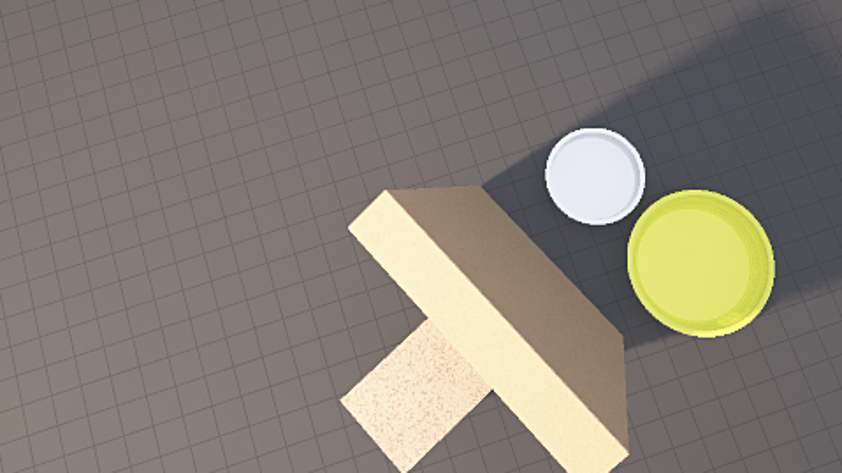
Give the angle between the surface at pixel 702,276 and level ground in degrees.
About 0 degrees
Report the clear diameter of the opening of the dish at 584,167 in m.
About 0.066 metres
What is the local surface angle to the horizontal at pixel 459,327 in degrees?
About 18 degrees
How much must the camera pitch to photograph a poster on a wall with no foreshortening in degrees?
About 82 degrees
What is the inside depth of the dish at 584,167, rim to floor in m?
About 0.009 metres
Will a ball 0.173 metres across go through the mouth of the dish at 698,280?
No
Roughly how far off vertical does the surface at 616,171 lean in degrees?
About 90 degrees
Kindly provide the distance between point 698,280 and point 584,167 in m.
About 0.115 metres
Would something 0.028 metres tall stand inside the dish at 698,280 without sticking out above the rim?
No
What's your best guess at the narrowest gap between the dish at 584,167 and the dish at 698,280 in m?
About 0.008 metres
